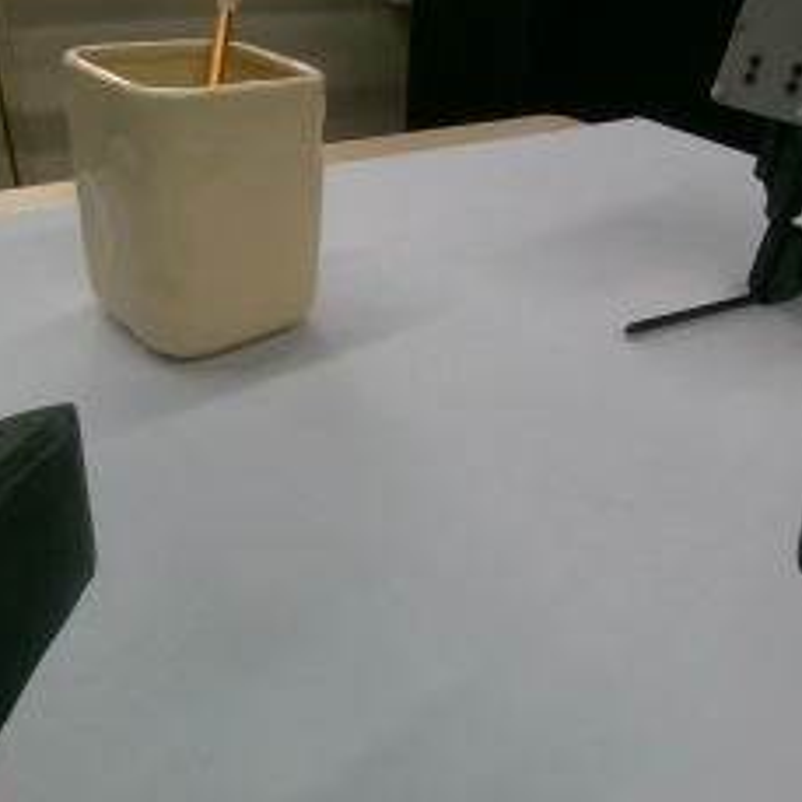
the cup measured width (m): 0.098
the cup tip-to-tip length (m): 0.139
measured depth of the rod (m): 0.380
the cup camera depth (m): 0.274
